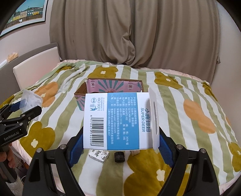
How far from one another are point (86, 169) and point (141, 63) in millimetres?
930

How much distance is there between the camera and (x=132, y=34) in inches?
27.92

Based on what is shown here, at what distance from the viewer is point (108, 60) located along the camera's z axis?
940mm

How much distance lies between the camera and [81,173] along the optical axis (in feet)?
0.681

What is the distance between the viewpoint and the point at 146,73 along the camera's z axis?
74.0cm

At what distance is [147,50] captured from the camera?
75.3 centimetres

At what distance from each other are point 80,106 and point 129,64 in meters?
0.702

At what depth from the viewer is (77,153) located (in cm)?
7.3

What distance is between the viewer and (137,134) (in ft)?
0.288

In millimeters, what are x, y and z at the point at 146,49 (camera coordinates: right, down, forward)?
(250, -507, 745)

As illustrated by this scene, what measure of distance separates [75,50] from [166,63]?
1004 mm

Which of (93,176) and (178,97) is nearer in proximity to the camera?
(93,176)

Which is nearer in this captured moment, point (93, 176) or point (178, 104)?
point (93, 176)

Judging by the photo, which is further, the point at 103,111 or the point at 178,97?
the point at 178,97

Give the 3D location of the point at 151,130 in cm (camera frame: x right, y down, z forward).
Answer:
(3.2, 2.9, 8.9)

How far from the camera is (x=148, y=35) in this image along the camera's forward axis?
25.76 inches

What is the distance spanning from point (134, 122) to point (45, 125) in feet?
1.549

